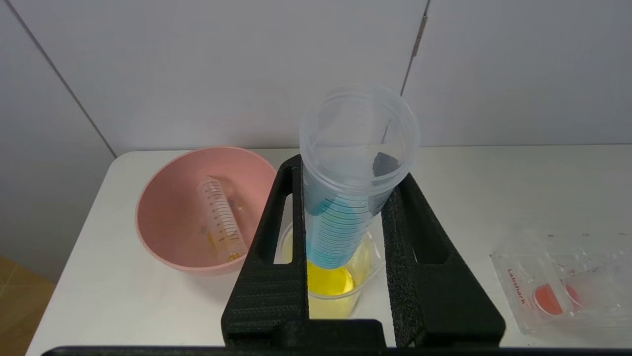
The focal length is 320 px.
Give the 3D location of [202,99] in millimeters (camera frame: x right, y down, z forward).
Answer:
(-141, -97, 395)

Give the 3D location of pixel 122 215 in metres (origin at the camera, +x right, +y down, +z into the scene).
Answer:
(-0.245, 0.047, 0.400)

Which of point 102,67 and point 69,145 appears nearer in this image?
point 102,67

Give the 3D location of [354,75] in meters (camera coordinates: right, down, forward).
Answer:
(0.045, -0.122, 0.379)

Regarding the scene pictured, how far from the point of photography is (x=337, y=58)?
35.9cm

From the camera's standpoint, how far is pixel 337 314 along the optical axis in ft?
1.067

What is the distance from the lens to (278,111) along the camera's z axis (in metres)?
0.416

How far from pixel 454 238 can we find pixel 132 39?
42.6cm

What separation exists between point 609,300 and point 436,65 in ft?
1.048

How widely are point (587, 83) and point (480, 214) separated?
217 millimetres

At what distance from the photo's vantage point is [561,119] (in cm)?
45.7

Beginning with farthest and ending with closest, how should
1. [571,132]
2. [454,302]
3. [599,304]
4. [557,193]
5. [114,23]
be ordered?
[571,132]
[557,193]
[599,304]
[114,23]
[454,302]

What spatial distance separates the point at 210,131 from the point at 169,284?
20.2 centimetres

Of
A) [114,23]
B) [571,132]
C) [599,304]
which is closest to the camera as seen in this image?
[114,23]

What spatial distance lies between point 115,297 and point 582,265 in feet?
1.726

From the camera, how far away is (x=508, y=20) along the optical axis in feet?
1.098

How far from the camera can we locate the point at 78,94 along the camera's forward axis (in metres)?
0.376

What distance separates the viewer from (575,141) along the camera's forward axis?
1.633 ft

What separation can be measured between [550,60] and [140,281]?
21.30 inches

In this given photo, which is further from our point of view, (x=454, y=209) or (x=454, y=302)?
(x=454, y=209)

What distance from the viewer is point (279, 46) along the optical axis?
1.127 ft

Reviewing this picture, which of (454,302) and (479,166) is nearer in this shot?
(454,302)

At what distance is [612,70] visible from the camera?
1.297 ft
